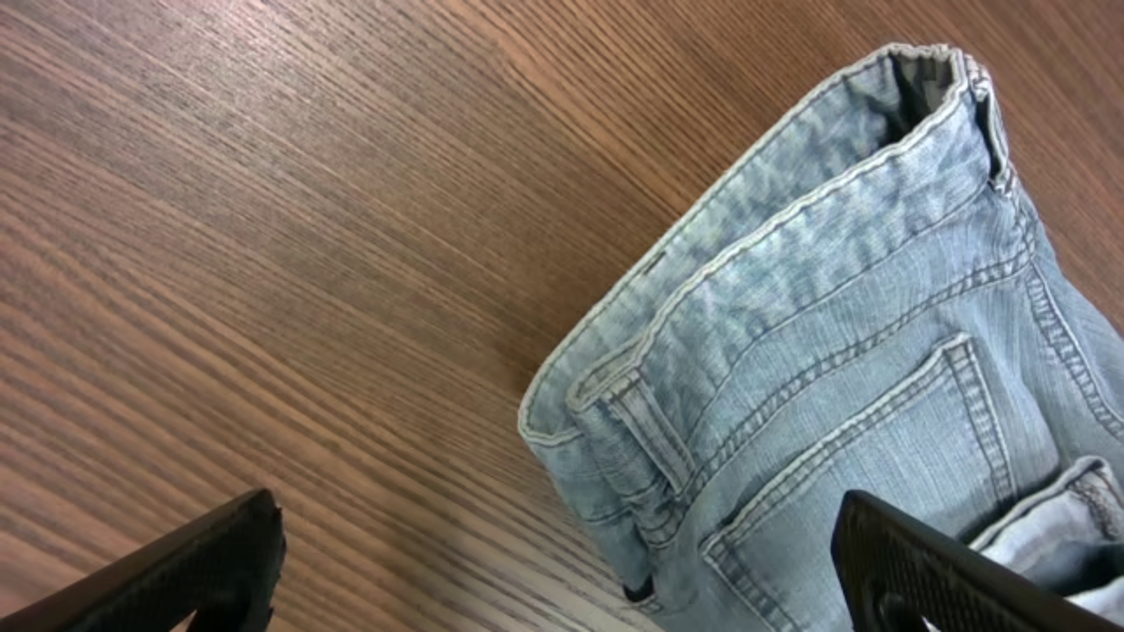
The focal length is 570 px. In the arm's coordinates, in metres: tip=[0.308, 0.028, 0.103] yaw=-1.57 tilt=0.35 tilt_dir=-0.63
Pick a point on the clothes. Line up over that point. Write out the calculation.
Clothes: pixel (843, 351)
Going straight down, the gripper lands at: (491, 353)
Offset right in the image ~ 0.129 m
Offset up in the image ~ 0.001 m
Image right, in the arm's axes = (cos(yaw), sin(yaw)) = (cos(-1.57), sin(-1.57)) = (0.001, -1.000)
Image up, in the arm's axes = (-sin(yaw), cos(yaw)) = (1.000, 0.001)
Move = offset right * image right + offset up * image up = 0.129 * (0.001, -1.000) + 0.001 * (1.000, 0.001) = (0.001, -0.129) m
Target = tip + move = (0.308, 0.028) + (0.001, -0.129) = (0.309, -0.101) m
Length of the move = sqrt(0.001**2 + (-0.129)**2) = 0.129 m
Already lined up (within 0.02 m)? 0.129 >= 0.02, so no
